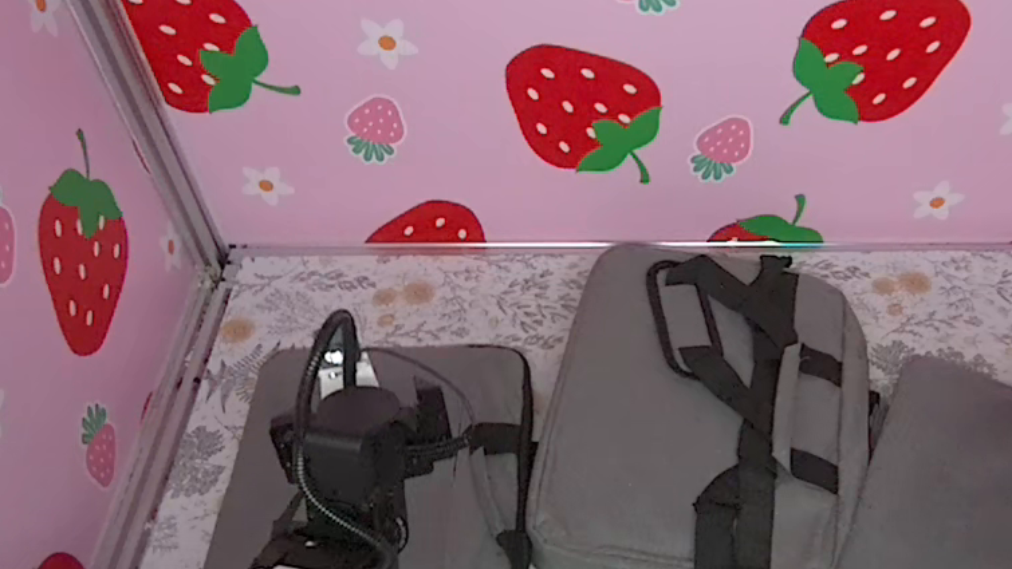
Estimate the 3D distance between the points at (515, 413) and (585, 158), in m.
0.33
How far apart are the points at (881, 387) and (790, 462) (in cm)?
20.3
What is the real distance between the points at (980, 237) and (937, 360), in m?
0.25
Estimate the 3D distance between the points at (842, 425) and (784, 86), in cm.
38.4
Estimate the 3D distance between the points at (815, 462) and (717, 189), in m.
0.39
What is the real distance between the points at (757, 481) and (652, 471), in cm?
10.4
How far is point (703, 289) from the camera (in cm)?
110.6
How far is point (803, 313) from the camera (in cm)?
111.6
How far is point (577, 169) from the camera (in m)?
1.18
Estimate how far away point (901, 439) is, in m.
1.02
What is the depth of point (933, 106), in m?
1.12
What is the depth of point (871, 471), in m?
0.99
